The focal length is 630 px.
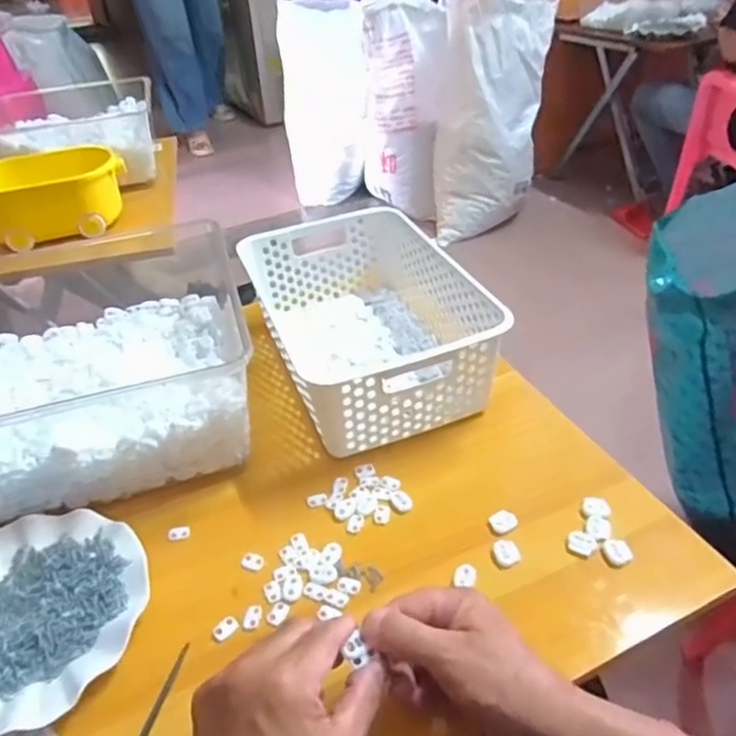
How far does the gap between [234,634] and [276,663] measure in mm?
149

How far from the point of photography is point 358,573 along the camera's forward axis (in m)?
0.508

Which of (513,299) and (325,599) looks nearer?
(325,599)

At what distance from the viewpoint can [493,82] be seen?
5.841 ft

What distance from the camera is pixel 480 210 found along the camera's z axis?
1.946 m

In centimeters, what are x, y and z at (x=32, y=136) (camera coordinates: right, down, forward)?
(-63.9, -44.2, 120.2)

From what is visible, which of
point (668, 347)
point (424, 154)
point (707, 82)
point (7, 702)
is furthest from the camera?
point (424, 154)

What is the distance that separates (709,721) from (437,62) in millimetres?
1792

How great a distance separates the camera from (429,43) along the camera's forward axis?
1911mm

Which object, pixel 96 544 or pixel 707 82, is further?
pixel 707 82

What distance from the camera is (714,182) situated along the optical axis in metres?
1.935

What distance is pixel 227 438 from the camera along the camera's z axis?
0.567m

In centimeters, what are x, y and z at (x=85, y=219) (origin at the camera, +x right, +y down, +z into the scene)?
(-45.8, -24.1, 102.2)

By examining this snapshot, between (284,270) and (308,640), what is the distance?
509 mm

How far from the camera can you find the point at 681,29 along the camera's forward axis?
171.5 cm

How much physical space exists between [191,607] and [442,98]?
69.60 inches

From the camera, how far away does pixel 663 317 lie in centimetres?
78.0

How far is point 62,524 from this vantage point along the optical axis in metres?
0.548

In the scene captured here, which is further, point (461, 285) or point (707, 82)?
point (707, 82)

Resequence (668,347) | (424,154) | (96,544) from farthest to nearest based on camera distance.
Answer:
(424,154), (668,347), (96,544)

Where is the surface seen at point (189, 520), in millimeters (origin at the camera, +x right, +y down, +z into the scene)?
(-160, 137, 566)

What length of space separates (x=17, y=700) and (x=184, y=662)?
0.372ft

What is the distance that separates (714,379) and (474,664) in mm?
562
